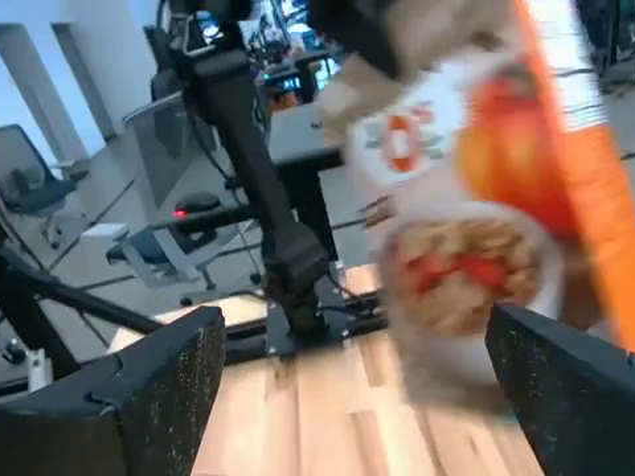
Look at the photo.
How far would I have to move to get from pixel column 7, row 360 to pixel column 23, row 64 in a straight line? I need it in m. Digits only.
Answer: 3.86
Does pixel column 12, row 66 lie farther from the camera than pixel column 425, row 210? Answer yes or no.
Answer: yes
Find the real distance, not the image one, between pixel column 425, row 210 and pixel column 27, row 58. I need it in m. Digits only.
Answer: 5.89
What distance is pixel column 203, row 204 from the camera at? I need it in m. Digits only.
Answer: 1.08
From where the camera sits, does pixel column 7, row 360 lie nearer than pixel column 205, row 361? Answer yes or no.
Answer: no
